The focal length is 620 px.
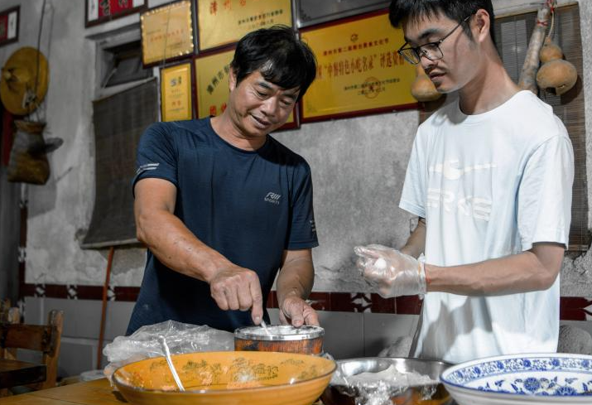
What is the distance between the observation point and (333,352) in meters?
3.32

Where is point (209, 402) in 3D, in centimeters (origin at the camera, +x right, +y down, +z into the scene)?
(-14, 32, 101)

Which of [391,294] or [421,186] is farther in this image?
[421,186]

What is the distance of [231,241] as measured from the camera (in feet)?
6.88

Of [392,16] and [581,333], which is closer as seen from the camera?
[392,16]

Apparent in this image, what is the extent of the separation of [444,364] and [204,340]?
65 centimetres

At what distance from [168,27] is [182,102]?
1.73 feet

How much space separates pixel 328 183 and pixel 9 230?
11.5 feet

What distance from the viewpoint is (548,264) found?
146 cm

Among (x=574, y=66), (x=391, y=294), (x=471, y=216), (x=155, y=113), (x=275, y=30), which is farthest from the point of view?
(x=155, y=113)

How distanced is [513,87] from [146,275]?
1.29 metres

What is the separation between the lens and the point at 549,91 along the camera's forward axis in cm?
263

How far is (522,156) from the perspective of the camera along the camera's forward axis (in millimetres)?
1581

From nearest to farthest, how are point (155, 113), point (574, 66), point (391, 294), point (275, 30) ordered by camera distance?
point (391, 294), point (275, 30), point (574, 66), point (155, 113)

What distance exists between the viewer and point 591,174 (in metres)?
2.58

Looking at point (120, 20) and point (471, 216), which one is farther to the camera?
point (120, 20)

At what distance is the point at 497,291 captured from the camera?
1438 mm

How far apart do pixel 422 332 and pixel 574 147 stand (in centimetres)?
127

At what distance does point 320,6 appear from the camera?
3.40 metres

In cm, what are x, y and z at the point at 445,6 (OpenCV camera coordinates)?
(40, -52, 163)

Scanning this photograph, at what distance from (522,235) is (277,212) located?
2.99 ft

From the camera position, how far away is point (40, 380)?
252 centimetres

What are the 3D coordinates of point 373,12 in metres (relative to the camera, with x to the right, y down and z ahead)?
(0.40, -0.99, 3.21)
